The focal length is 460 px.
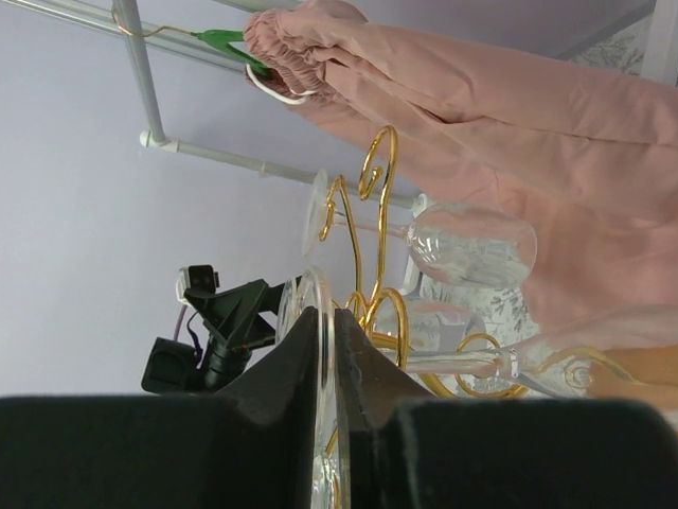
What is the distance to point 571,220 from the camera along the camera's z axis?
1.589ft

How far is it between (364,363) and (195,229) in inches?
31.91

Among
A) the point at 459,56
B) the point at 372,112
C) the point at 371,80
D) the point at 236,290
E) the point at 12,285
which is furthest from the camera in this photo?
the point at 12,285

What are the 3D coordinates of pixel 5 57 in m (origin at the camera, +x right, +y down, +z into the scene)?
(-0.578, -0.341, 0.779)

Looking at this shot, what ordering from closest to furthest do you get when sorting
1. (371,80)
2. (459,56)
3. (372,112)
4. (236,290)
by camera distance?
(459,56), (371,80), (372,112), (236,290)

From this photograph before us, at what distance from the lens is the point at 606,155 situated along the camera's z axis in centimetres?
30.2

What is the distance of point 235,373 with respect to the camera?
565 mm

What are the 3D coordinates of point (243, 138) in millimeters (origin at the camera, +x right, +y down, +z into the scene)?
(-184, -221, 873)

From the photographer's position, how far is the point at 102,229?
0.812 metres

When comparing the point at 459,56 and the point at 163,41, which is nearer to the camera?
the point at 459,56

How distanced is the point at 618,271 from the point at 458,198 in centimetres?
26.0

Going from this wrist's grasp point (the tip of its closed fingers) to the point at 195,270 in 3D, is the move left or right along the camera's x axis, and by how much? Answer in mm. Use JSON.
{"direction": "left", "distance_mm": 189}

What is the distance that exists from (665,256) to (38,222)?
2.956 ft

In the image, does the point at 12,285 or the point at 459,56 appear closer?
the point at 459,56

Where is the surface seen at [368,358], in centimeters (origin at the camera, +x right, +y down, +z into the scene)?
(0.6, 2.2, 9.6)

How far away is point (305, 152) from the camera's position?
0.903 metres

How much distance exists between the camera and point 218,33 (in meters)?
0.395

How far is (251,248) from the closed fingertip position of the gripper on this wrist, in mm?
748

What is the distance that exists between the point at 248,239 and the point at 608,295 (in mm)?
618

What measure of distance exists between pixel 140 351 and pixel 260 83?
1.816ft

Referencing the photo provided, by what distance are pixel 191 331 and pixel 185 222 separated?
307 millimetres

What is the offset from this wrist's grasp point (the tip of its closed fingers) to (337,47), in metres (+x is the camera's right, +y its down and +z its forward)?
(0.002, -0.159, 0.159)

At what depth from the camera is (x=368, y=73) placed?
0.304 m

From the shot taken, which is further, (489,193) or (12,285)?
(12,285)

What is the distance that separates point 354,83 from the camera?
1.093ft

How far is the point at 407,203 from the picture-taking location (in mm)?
950

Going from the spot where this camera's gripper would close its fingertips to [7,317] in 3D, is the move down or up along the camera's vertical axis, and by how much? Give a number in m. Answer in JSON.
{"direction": "down", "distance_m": 0.089}
